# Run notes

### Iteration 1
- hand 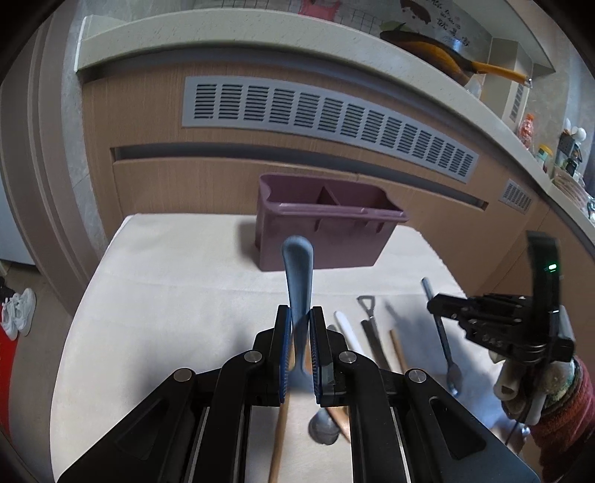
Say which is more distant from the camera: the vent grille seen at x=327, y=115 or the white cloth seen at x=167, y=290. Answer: the vent grille

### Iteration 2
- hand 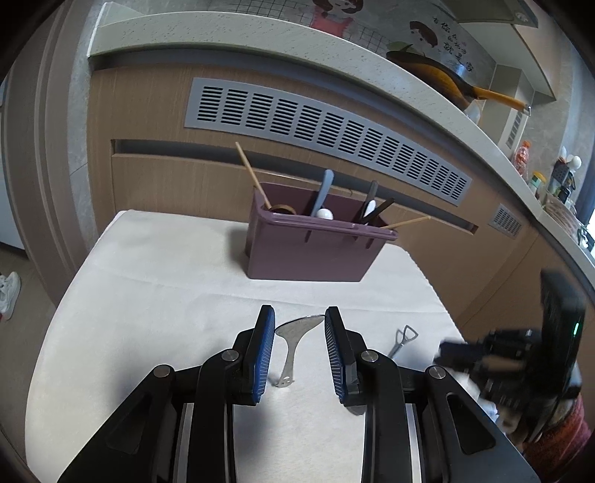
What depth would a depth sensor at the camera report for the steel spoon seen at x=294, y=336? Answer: about 13.1cm
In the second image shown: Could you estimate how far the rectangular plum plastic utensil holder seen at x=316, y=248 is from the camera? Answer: about 28.0cm
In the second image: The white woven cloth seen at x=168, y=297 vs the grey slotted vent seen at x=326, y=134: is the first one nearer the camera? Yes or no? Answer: yes
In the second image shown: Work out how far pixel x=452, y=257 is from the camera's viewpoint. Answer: about 57.0cm
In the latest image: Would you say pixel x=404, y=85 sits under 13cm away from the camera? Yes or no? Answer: no
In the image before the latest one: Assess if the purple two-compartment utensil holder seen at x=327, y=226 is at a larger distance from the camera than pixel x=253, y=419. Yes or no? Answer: yes
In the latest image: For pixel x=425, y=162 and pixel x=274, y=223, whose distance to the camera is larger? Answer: pixel x=425, y=162
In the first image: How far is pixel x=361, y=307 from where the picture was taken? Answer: about 28.2cm
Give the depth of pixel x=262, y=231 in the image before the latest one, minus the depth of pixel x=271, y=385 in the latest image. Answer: 6.5cm
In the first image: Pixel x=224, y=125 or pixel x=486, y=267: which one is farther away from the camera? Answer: pixel x=486, y=267
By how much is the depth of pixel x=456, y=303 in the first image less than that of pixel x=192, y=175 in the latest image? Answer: 12.8cm
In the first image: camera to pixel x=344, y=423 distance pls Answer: about 16.5cm
